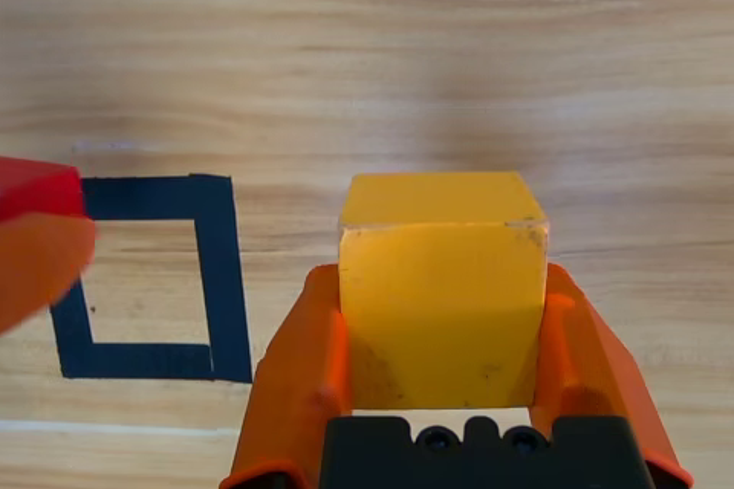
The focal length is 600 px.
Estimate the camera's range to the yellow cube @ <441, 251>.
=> 118 mm
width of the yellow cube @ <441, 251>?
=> 41 mm
